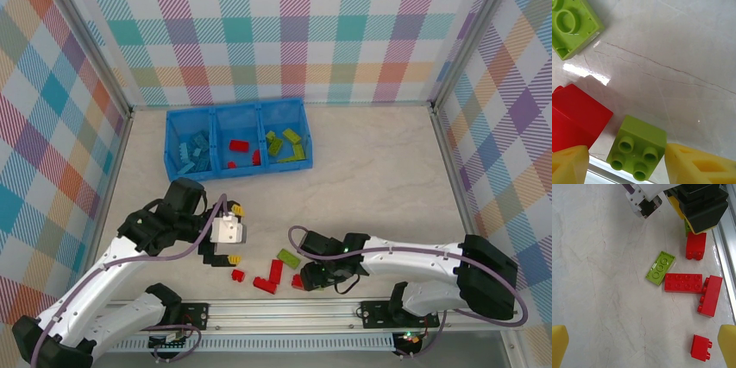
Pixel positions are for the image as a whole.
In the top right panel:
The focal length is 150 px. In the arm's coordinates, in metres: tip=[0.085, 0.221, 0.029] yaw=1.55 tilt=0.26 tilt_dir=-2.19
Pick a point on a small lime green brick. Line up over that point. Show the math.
Small lime green brick: at (637, 148)
Spot straight below the gripper: (626, 150)
Gap right in the image ≈ 0.007 m
Gap up in the image ≈ 0.000 m
Image right, in the arm's axes = (cos(yaw), sin(yaw)) = (cos(1.55), sin(1.55)) = (0.021, 1.000)
Image up, in the arm's axes = (-sin(yaw), cos(yaw)) = (-1.000, 0.021)
Move = gap right × image right + gap up × image up = 0.007 × (0.021, 1.000) + 0.000 × (-1.000, 0.021) = (0.000, 0.007) m
Target = tip + move = (0.085, 0.221) + (0.000, 0.007) = (0.085, 0.228) m
Length of the move = √(0.000² + 0.007²) = 0.007 m
Lined up to begin with (within 0.02 m)? 0.007 < 0.02, so yes
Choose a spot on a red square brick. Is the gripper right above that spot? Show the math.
Red square brick: at (570, 120)
Spot straight below the gripper: (626, 150)
Gap right in the image ≈ -0.029 m
Gap up in the image ≈ 0.022 m
Image right, in the arm's axes = (cos(yaw), sin(yaw)) = (cos(1.55), sin(1.55)) = (0.021, 1.000)
Image up, in the arm's axes = (-sin(yaw), cos(yaw)) = (-1.000, 0.021)
Move = gap right × image right + gap up × image up = -0.029 × (0.021, 1.000) + 0.022 × (-1.000, 0.021) = (-0.023, -0.029) m
Target = tip + move = (0.085, 0.221) + (-0.023, -0.029) = (0.062, 0.192) m
Length of the move = √((-0.023)² + (-0.029)²) = 0.037 m
Lined up (within 0.02 m)? 0.037 ≥ 0.02, so no
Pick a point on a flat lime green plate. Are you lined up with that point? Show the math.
Flat lime green plate: at (563, 23)
Spot straight below the gripper: (626, 150)
Gap right in the image ≈ -0.040 m
Gap up in the image ≈ 0.075 m
Image right, in the arm's axes = (cos(yaw), sin(yaw)) = (cos(1.55), sin(1.55)) = (0.021, 1.000)
Image up, in the arm's axes = (-sin(yaw), cos(yaw)) = (-1.000, 0.021)
Move = gap right × image right + gap up × image up = -0.040 × (0.021, 1.000) + 0.075 × (-1.000, 0.021) = (-0.076, -0.038) m
Target = tip + move = (0.085, 0.221) + (-0.076, -0.038) = (0.009, 0.183) m
Length of the move = √((-0.076)² + (-0.038)²) = 0.085 m
Lined up (within 0.02 m)? 0.085 ≥ 0.02, so no
